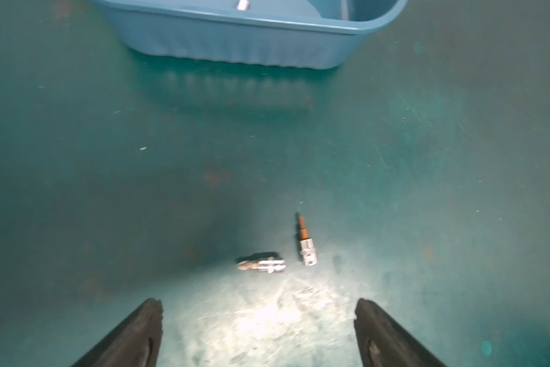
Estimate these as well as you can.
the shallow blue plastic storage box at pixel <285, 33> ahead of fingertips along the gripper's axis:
0.117 metres
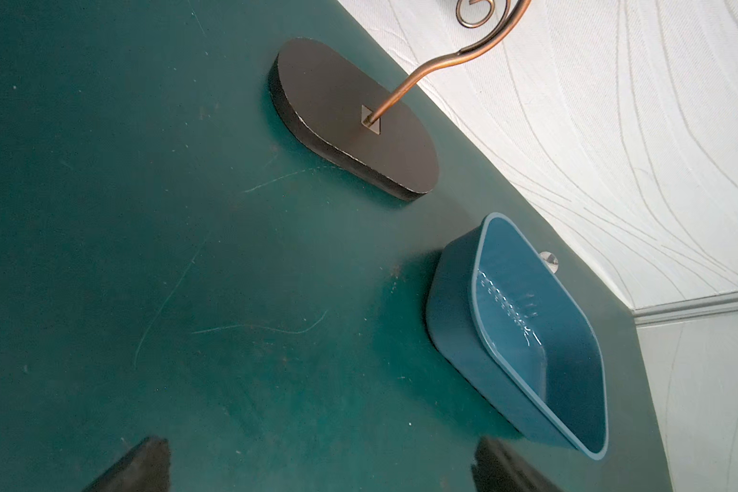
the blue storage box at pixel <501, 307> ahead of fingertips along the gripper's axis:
0.277 metres
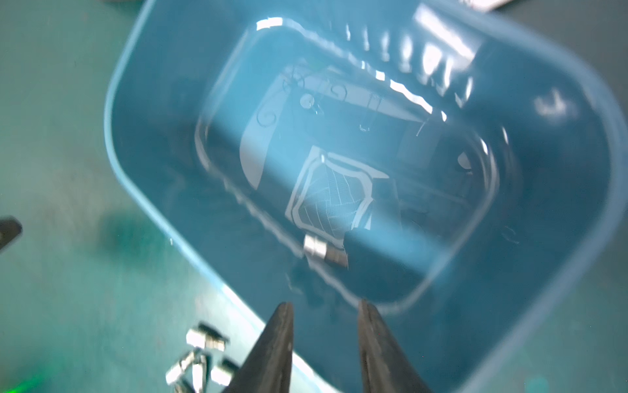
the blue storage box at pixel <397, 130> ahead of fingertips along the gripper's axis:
0.097 metres
